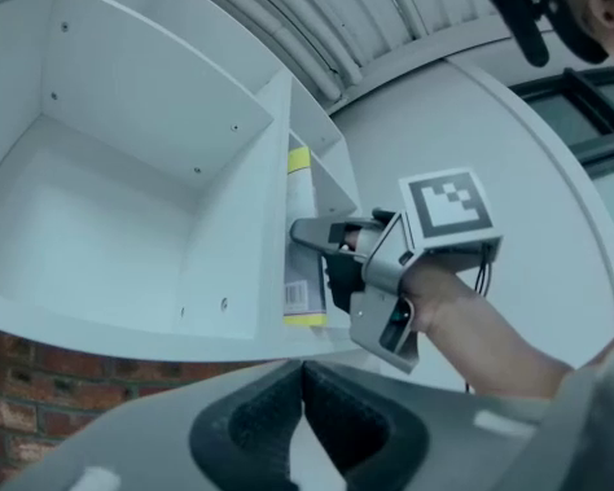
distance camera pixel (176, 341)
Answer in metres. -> 0.092 metres.
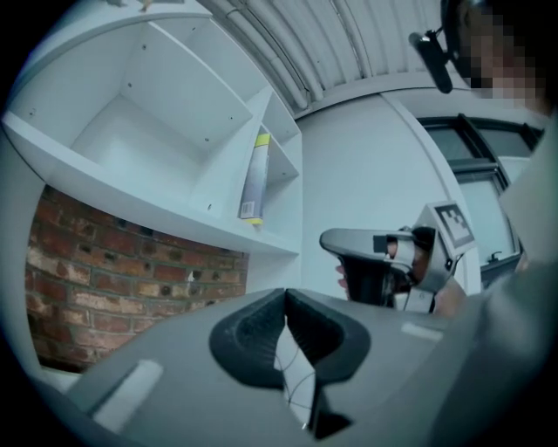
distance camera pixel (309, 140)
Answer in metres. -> 1.068 metres.
